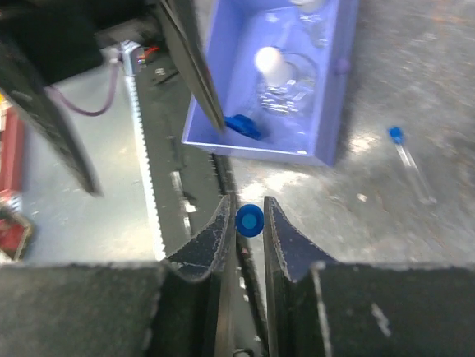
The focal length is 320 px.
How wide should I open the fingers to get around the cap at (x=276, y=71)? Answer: about 0.026 metres
